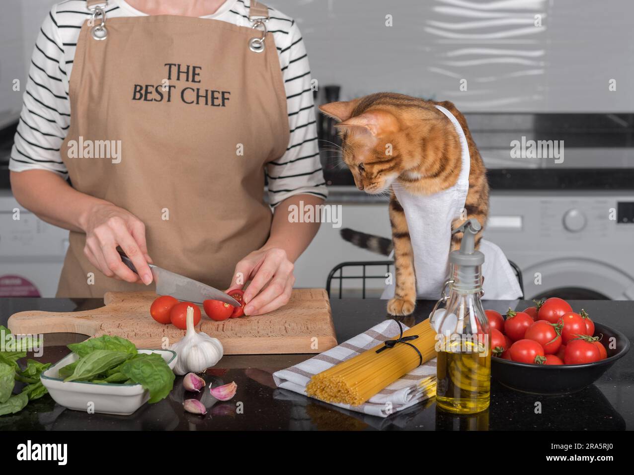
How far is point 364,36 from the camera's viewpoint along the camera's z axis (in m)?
2.98

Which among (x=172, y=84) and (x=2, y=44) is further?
(x=2, y=44)

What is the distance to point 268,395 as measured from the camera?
0.93m

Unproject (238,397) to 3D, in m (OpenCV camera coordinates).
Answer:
(-0.11, 0.23, 0.92)

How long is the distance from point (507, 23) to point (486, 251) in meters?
1.93

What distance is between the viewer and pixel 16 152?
156 cm

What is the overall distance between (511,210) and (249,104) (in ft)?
4.44

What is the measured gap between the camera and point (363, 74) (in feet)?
9.88

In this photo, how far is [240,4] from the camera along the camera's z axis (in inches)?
60.9

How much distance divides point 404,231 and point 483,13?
2.04m

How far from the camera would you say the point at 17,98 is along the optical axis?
3.00 meters

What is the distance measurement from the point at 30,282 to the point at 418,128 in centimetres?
193

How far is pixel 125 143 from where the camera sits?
1.44 m

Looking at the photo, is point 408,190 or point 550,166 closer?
point 408,190

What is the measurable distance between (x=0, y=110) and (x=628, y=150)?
2855mm

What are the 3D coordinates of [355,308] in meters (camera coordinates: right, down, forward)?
(0.08, 0.15, 1.36)

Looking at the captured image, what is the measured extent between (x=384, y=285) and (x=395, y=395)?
1693 millimetres

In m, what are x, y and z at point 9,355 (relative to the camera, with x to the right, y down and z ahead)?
(-0.44, 0.17, 0.92)

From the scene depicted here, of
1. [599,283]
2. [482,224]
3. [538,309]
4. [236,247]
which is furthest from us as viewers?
[599,283]

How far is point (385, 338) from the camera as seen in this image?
3.70 ft

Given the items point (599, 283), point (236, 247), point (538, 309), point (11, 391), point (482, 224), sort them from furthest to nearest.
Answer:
1. point (599, 283)
2. point (236, 247)
3. point (482, 224)
4. point (538, 309)
5. point (11, 391)

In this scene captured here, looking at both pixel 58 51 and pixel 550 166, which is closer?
pixel 58 51

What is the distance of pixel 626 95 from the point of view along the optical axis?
296 centimetres
